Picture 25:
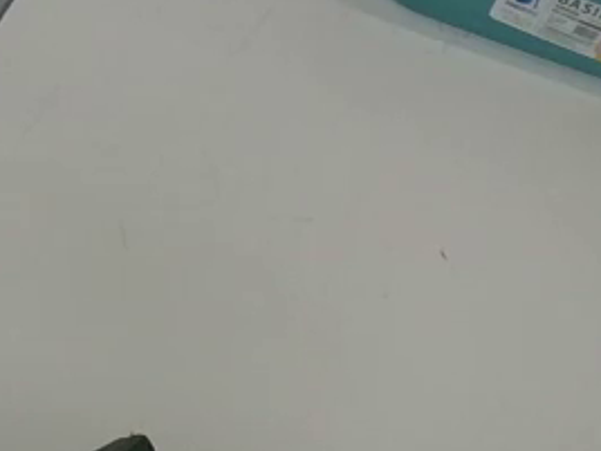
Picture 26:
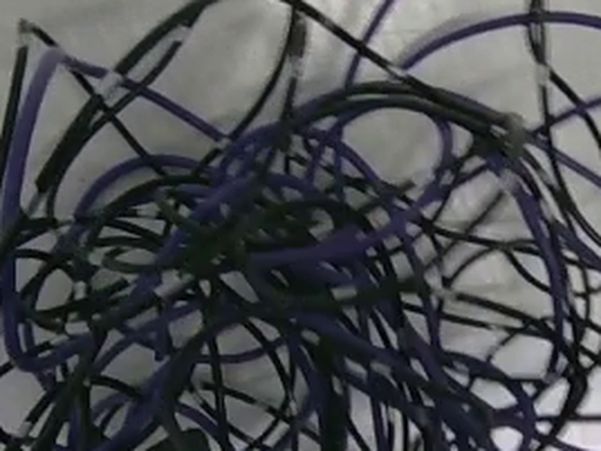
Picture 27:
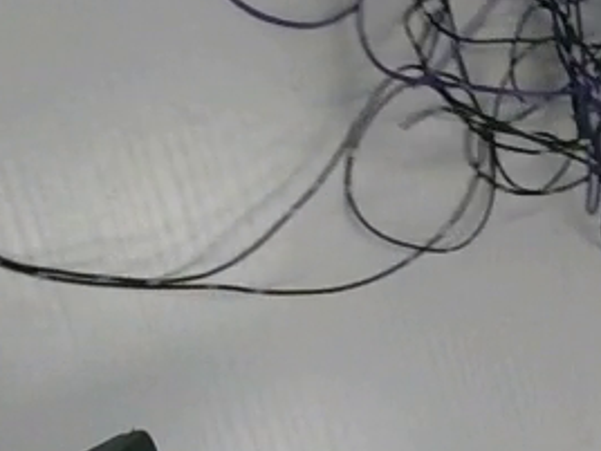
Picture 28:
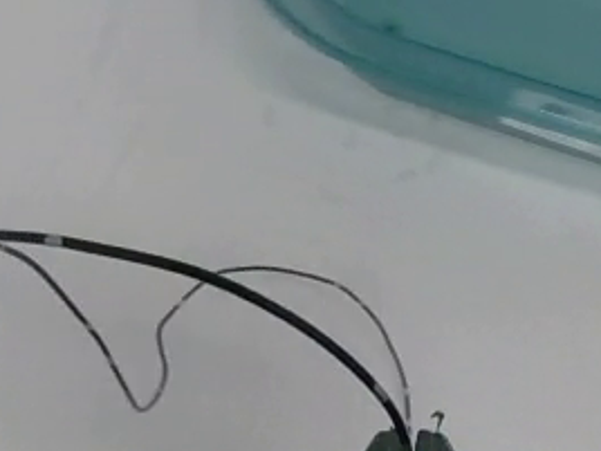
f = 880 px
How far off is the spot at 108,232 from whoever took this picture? 0.383 metres
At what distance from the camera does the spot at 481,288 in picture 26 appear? 0.176 metres
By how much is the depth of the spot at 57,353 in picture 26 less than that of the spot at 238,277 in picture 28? 0.227 metres
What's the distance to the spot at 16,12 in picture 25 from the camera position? 0.589 metres
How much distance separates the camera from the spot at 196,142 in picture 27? 0.278 metres
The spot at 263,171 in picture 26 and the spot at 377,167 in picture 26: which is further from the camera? the spot at 377,167 in picture 26
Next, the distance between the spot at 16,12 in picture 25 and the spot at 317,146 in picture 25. 0.202 metres
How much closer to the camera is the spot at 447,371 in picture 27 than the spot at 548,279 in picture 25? 0.218 metres
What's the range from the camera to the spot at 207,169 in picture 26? 0.158 metres
